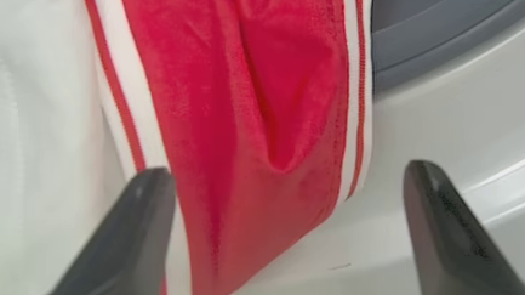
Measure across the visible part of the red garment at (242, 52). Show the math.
Real span ≈ 8.1 cm
Opposite edges: (101, 78), (369, 29)
Span in pixels = √((369 − 101)² + (78 − 29)²) = 272 px
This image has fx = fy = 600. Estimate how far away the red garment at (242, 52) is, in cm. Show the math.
Depth = focal length × real span / span in pixels = 600 × 8.1 / 272 = 17.9 cm
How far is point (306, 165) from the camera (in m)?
0.18
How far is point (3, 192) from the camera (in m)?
0.17
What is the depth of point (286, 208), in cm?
18.9
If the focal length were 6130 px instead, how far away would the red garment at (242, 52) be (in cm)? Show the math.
Depth = focal length × real span / span in pixels = 6130 × 8.1 / 272 = 182.5 cm
